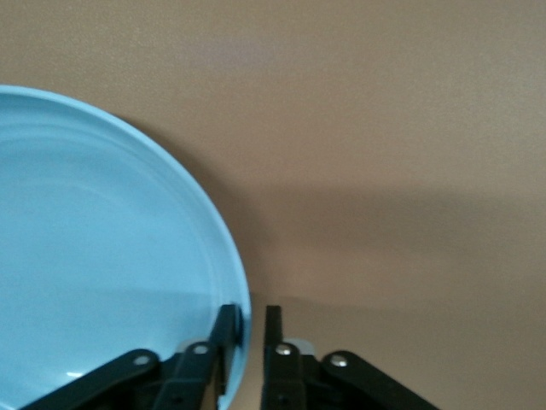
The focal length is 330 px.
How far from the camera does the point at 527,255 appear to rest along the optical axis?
0.169 meters

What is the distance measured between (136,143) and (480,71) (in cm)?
16.0

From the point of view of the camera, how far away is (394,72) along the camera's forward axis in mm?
151

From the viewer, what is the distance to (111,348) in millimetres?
175

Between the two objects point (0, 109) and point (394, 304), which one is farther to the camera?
point (394, 304)

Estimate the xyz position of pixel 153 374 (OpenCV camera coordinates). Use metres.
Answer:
(-0.040, 0.055, 0.107)

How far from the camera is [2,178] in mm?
155

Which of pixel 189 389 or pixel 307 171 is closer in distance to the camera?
pixel 189 389

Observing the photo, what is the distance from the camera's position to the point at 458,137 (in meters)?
0.157

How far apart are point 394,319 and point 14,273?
0.655ft

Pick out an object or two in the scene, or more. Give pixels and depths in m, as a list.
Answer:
- blue plate (103, 257): 0.165 m

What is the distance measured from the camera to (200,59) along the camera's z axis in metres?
0.150

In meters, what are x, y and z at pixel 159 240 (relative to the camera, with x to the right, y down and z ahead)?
(-0.057, 0.017, 0.163)

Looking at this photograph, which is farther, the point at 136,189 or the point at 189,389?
the point at 136,189

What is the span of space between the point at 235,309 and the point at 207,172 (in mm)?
66

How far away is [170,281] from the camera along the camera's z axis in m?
0.168

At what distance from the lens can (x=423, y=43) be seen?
5.85 inches
